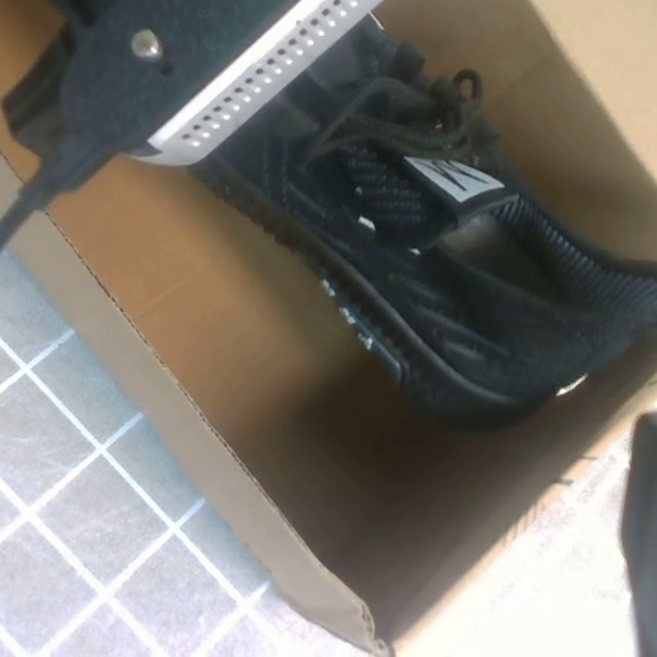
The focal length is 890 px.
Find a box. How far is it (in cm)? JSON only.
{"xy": [380, 514], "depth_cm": 43.2}
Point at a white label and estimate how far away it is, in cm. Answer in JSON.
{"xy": [459, 179], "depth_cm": 29.1}
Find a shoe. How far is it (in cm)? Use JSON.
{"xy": [372, 170], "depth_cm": 30.1}
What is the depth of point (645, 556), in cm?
11.0
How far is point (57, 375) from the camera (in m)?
0.402
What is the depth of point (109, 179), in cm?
41.8
